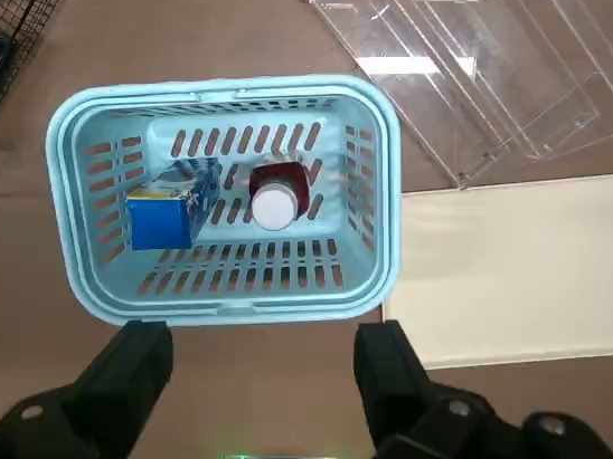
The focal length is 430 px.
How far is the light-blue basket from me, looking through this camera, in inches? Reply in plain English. Depth: 19.1 inches.
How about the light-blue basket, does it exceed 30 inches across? nope
